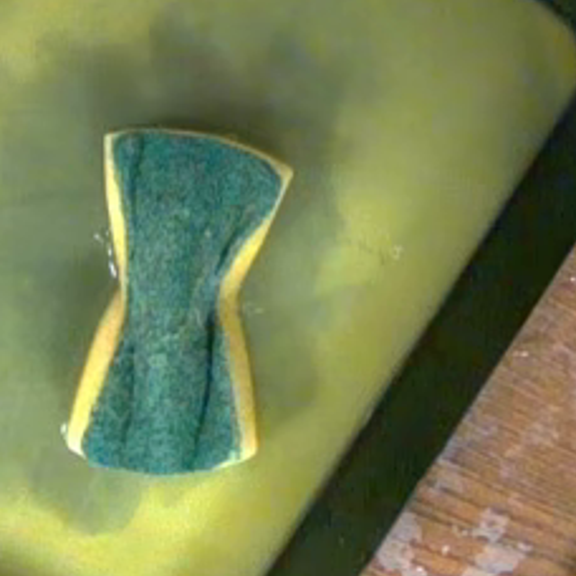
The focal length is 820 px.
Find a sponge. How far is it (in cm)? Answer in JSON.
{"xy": [160, 420], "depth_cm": 21.9}
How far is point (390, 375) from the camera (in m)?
0.259
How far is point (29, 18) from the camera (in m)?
0.233
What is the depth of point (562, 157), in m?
0.250
